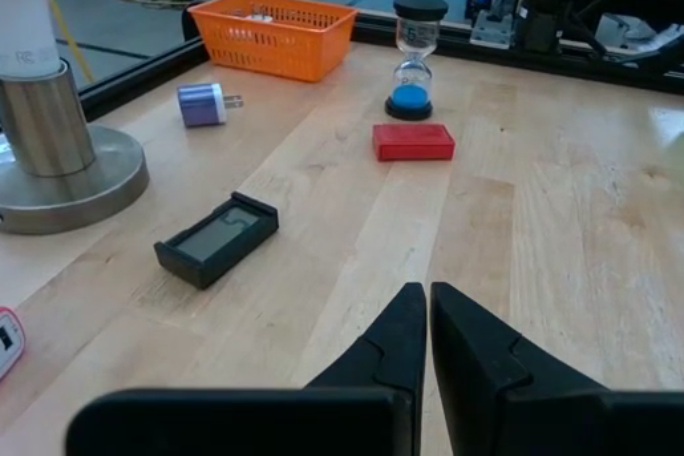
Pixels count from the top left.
Measured in 3D, the distance from the blue hourglass near 412,57 to the red block near 413,140 is 93 mm.
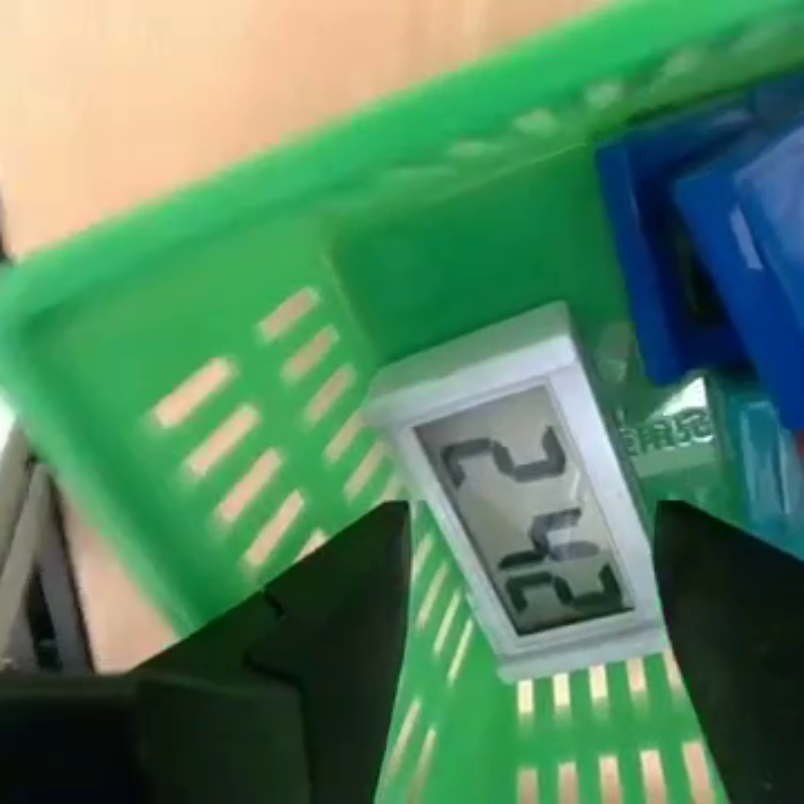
Measured in 3D, the distance from the green basket near 190,383 to the small white clock near 512,503 is 53 mm.
